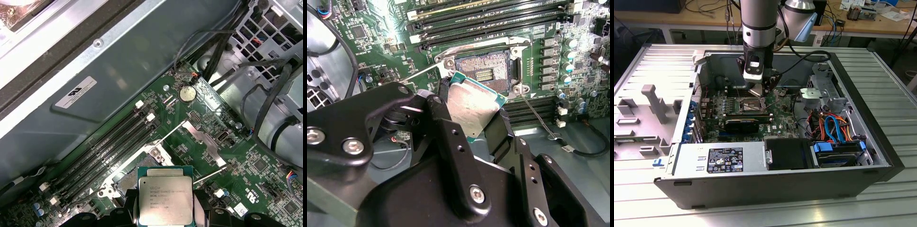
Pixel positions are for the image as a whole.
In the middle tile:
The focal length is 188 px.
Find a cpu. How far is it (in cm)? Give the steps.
Pixel: (470, 102)
Endpoints: (448, 88), (489, 120)
Span in pixels = sqrt((489 - 448)^2 + (120 - 88)^2) = 52 px
True span: about 4.3 cm
Depth = focal length * true span / span in pixels = 188 * 4.3 / 52 = 15.5 cm
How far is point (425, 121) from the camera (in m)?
0.112
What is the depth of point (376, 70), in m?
0.216
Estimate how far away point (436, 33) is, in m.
0.187
